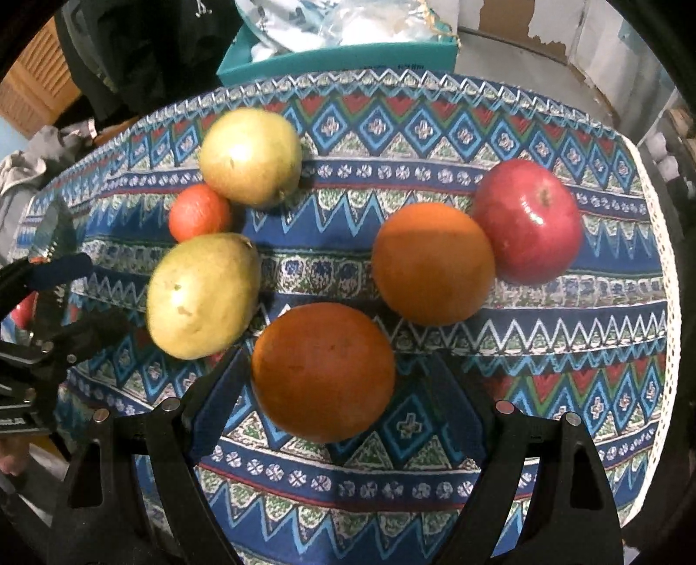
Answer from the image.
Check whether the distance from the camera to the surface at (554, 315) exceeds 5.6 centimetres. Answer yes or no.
Yes.
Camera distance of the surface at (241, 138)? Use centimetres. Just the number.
12.9
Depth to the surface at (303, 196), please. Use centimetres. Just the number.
18.3
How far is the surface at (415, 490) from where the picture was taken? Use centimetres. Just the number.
11.3
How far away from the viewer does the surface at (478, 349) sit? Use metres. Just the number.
0.138
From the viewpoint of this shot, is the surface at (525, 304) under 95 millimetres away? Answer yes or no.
No.
